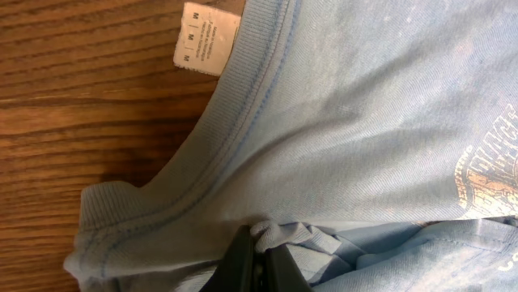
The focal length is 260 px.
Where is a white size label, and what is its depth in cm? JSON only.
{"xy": [205, 38], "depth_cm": 11.1}
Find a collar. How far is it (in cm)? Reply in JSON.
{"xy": [218, 122], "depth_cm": 11.6}
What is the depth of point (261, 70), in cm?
11.4
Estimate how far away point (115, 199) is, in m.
0.117
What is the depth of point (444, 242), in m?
0.132
